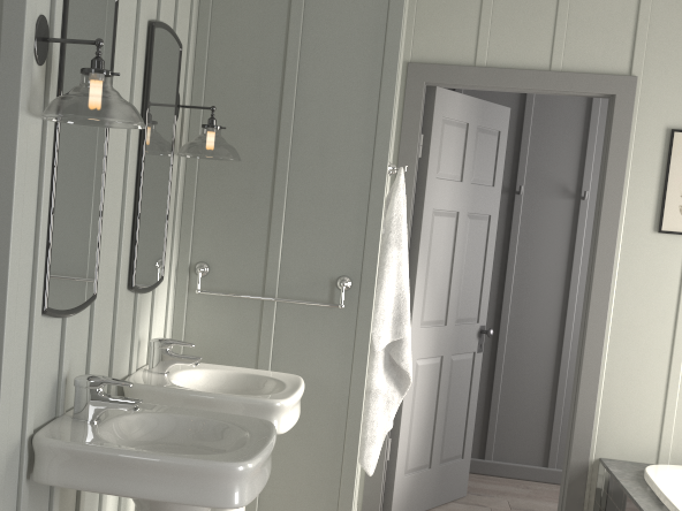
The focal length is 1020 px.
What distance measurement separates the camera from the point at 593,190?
6100 millimetres

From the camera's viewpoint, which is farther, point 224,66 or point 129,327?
point 224,66

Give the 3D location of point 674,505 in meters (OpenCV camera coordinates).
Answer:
(1.24, 0.95, 3.99)

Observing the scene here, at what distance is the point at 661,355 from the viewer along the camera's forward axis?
15.8 feet

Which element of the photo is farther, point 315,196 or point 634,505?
point 634,505

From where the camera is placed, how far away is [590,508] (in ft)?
16.0

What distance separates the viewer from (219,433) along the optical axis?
8.96 ft

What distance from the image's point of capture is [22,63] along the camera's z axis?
6.88ft

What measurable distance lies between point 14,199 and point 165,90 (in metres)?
1.32

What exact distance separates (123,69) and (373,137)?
3.92 feet

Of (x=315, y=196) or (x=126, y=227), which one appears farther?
(x=315, y=196)

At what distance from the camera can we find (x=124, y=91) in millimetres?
2929

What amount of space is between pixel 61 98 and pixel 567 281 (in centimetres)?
444

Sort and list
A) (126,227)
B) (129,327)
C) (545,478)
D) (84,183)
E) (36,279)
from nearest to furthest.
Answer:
1. (36,279)
2. (84,183)
3. (126,227)
4. (129,327)
5. (545,478)

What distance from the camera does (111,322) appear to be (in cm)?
300

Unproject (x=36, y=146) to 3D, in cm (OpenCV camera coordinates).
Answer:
(-68, -25, 224)

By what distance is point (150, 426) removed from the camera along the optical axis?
2.73m

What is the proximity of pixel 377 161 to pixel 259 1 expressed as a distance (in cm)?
74

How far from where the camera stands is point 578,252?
6.10 metres

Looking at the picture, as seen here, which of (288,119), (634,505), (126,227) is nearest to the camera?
(126,227)

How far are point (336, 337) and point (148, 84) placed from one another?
1263mm

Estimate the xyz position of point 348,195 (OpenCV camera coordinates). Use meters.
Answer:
(0.02, -0.22, 3.85)

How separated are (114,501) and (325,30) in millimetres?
1864
